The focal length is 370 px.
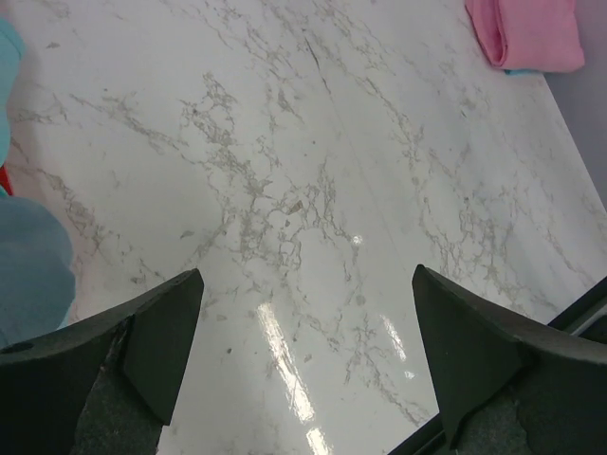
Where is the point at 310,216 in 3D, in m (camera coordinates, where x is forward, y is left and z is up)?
(0.442, -0.002, 0.015)

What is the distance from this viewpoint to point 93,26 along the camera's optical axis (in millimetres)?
386

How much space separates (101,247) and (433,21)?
619 mm

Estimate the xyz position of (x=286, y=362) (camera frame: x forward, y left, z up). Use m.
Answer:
(0.391, 0.023, -0.141)

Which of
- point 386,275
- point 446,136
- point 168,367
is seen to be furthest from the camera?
point 446,136

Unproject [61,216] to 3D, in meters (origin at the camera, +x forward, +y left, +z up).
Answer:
(0.335, 0.226, 0.011)

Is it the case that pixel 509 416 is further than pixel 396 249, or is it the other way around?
pixel 396 249

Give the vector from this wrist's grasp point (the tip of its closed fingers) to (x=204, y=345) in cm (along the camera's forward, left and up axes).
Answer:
(21.2, 10.0, -9.5)

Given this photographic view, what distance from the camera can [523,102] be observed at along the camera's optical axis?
0.682m

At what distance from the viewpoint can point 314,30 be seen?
1.675 feet

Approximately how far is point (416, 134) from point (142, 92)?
0.370 meters

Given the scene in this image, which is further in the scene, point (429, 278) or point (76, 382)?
point (429, 278)

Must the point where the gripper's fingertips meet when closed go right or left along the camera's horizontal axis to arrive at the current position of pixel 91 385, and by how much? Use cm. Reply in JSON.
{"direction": "left", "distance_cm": 4.3}

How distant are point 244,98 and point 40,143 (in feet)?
0.700

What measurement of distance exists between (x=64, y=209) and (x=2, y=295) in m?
0.198

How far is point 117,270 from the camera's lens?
344 mm

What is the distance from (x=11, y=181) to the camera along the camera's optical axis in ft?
1.068

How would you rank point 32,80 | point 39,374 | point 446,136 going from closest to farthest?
point 39,374 < point 32,80 < point 446,136

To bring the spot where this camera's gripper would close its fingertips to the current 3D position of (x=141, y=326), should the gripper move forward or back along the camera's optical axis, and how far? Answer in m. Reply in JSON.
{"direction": "back", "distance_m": 0.053}

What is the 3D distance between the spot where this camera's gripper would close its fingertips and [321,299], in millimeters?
282

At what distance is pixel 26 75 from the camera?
34.9cm

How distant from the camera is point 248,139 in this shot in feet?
1.416

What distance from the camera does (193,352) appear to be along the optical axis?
35.5 centimetres

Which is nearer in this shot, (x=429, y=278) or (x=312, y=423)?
(x=429, y=278)

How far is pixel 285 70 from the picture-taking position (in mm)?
475

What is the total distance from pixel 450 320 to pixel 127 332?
88 mm

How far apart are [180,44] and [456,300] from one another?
0.436 meters
